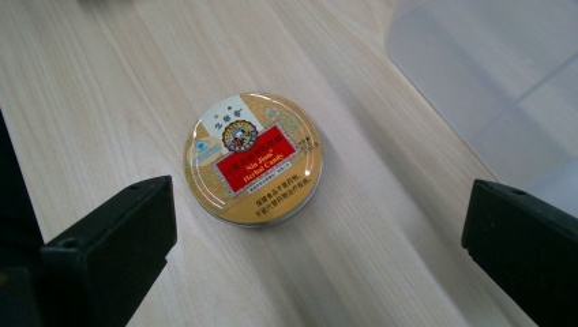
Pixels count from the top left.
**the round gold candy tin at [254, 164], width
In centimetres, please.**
6.8 centimetres, roughly.

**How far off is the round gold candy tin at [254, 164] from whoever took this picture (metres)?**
The depth is 0.147 metres.

